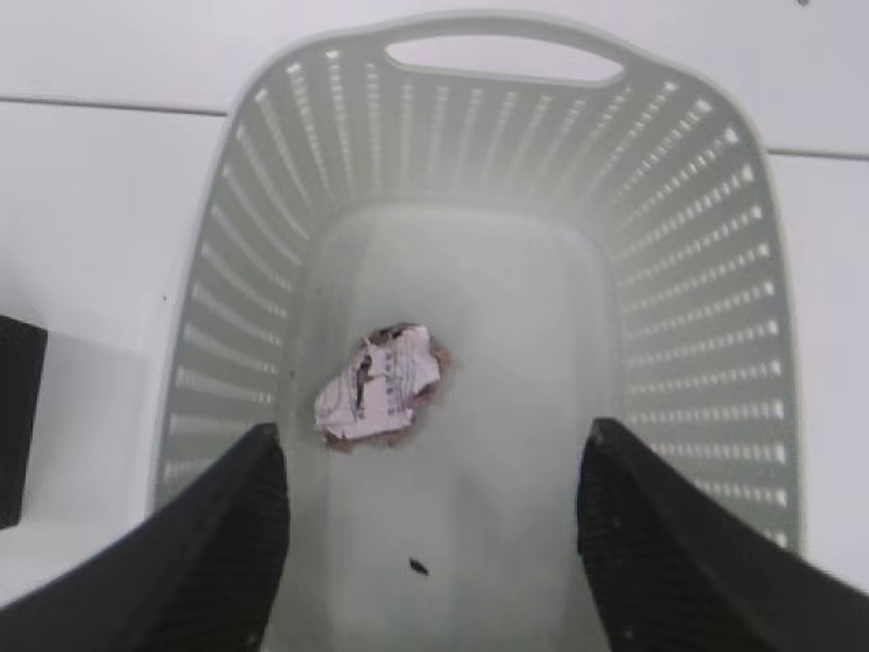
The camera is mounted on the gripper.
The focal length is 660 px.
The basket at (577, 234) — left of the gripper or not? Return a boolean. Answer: False
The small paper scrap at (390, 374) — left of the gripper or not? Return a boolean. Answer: True
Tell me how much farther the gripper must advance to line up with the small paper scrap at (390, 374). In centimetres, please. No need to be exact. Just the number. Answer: 10
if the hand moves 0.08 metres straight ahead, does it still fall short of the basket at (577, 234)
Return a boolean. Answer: True
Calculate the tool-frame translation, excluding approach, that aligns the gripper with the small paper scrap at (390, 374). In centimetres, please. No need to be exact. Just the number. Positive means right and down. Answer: [-1, 4]
